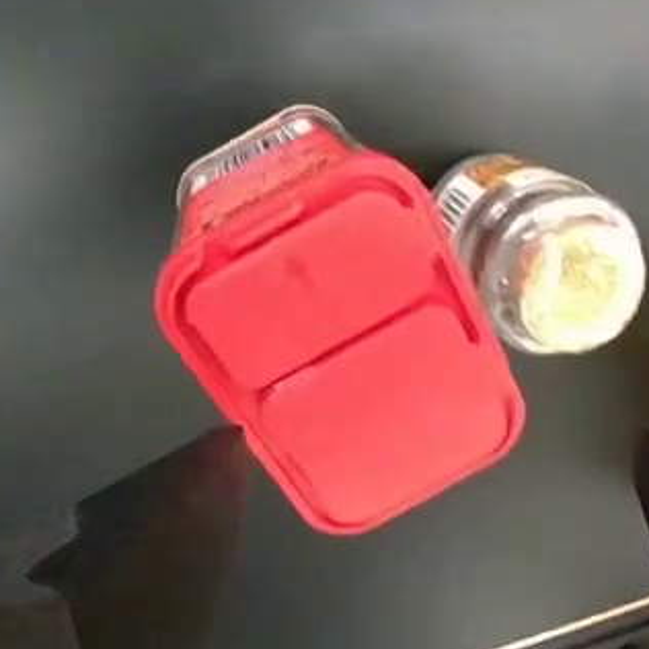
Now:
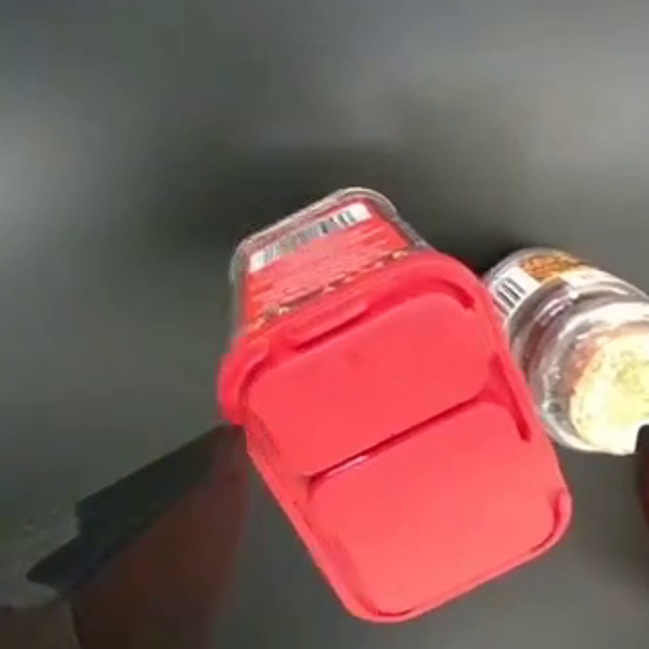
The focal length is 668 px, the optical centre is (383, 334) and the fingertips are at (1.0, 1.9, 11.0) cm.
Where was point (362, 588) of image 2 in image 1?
[320, 501]
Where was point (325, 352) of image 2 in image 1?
[260, 258]
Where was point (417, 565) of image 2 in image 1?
[375, 475]
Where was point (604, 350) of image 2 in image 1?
[549, 246]
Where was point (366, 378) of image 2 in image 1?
[305, 285]
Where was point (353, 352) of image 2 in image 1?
[289, 258]
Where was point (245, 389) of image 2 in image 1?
[181, 301]
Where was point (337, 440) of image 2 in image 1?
[281, 351]
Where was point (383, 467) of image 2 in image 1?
[331, 378]
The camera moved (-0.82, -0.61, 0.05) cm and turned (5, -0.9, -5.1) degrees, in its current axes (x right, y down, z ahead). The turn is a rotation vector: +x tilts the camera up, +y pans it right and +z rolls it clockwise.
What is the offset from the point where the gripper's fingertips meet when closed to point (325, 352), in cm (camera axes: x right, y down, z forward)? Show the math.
In image 1: (260, 258)
Lens distortion: small
Corrected for the turn = (260, 258) rotated by (-5, 0.9, 5.1) degrees = (276, 307)
Disparity in x = 276 - 325 = -49 px
Pixels from centre = 276 - 383 = -107 px
Depth = (focal length · move right - pixels from centre · move ahead) / disparity = (668 · (-0.82) - (-107) · 0.05) / (-49) = (-547.76 - (-5.35)) / (-49) = -542.41 / (-49) = 11.1 cm
Right of the camera = (x - centre x) · depth / focal length = (325 - 383) · 11.1 / 668 = -1.0 cm
Down from the camera = (y - centre y) · depth / focal length = (352 - 334) · 11.1 / 668 = 0.3 cm
From the fingertips = (right, down, depth) - fingertips = (-1.0, 0.3, 11.1) - (1.0, 1.9, 11.0) = (-2.0, -1.6, 0.1) cm
Between the fingers? maybe
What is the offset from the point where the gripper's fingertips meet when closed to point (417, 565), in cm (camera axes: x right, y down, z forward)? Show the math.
In image 1: (375, 475)
Lens distortion: small
Corrected for the turn = (375, 475) rotated by (-5, 0.9, 5.1) degrees = (370, 536)
Disparity in x = 370 - 417 = -47 px
Pixels from centre = 370 - 383 = -13 px
Depth = (focal length · move right - pixels from centre · move ahead) / disparity = (668 · (-0.82) - (-13) · 0.05) / (-47) = (-547.76 - (-0.65)) / (-47) = -547.11 / (-47) = 11.6 cm
Right of the camera = (x - centre x) · depth / focal length = (417 - 383) · 11.6 / 668 = 0.6 cm
Down from the camera = (y - centre y) · depth / focal length = (565 - 334) · 11.6 / 668 = 4.0 cm
From the fingertips = (right, down, depth) - fingertips = (0.6, 4.0, 11.6) - (1.0, 1.9, 11.0) = (-0.4, 2.1, 0.6) cm
Between the fingers? no
